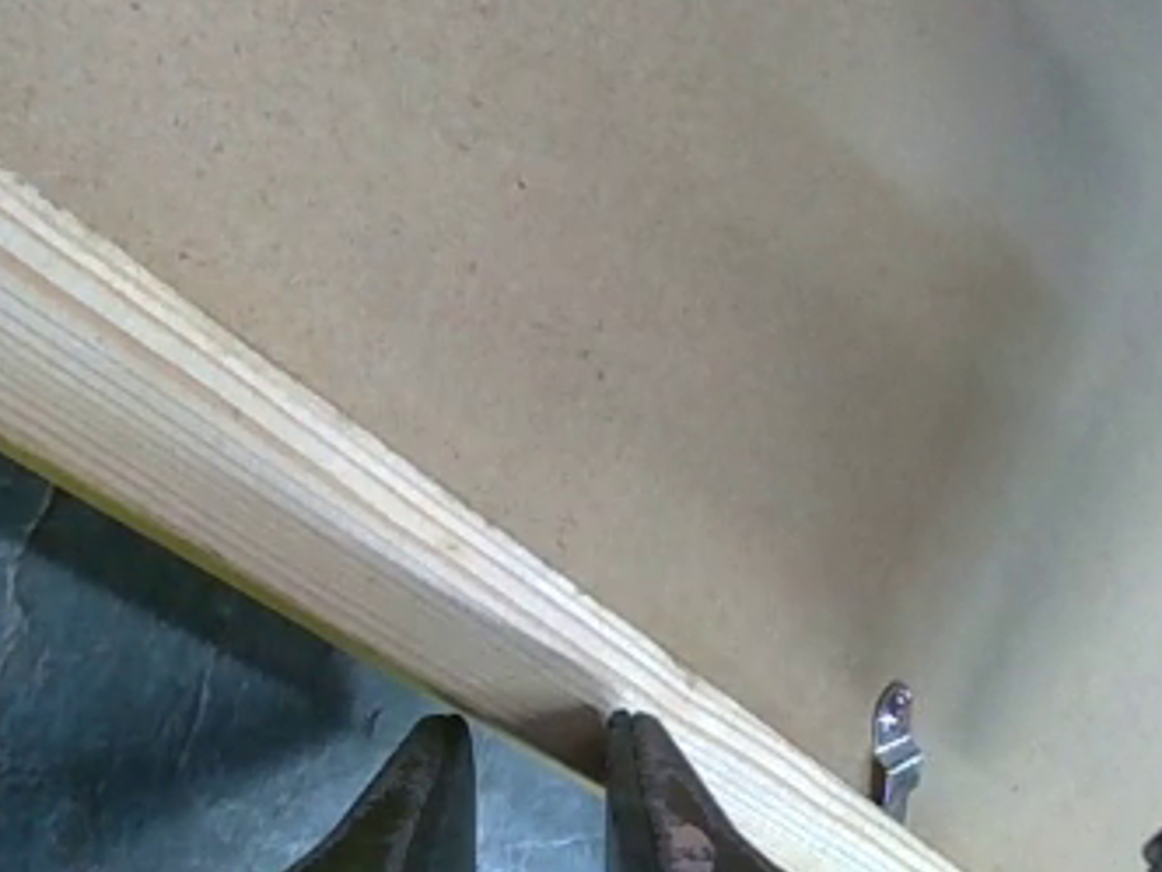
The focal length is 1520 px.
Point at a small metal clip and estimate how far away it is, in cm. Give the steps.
Pixel: (894, 751)
Edge pixels: (897, 684), (897, 817)
Size in the image = 817 - 684 = 133 px
Actual size ~ 1.9 cm
Distance = focal length * actual size / size in the image = 1520 * 1.9 / 133 = 21.7 cm
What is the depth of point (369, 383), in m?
0.134
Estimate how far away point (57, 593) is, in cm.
12.8
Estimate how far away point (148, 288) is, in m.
0.112
